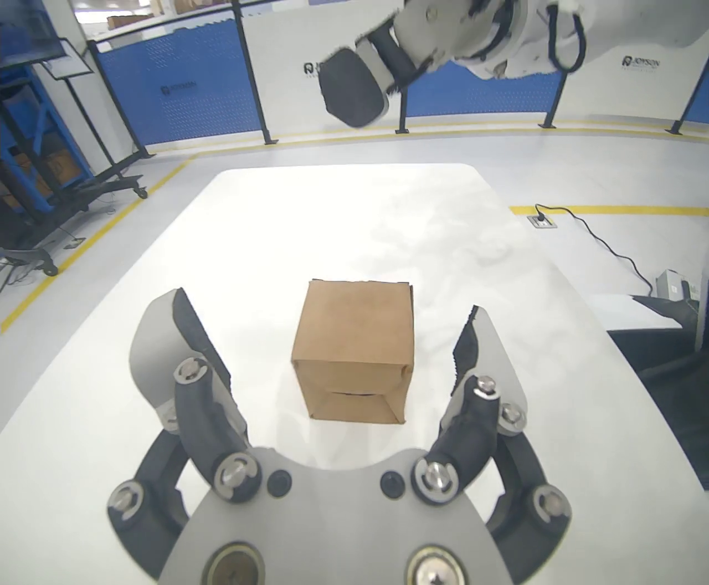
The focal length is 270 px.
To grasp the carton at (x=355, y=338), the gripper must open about 7.4 cm.
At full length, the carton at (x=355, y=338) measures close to 11.1 cm.
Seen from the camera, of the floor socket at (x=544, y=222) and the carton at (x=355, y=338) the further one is the floor socket.
